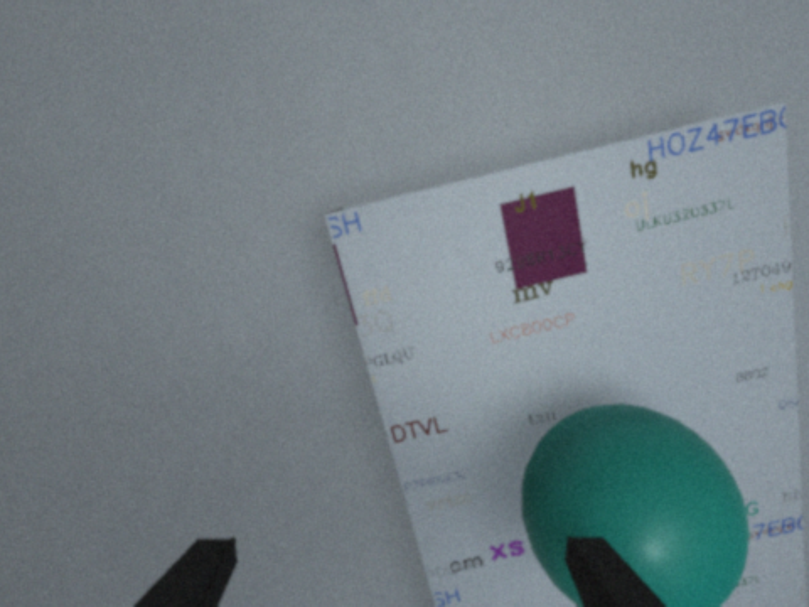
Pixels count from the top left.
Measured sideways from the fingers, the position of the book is 55 mm to the right.
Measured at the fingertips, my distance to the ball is 54 mm.
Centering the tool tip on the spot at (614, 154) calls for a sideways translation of 61 mm to the right.
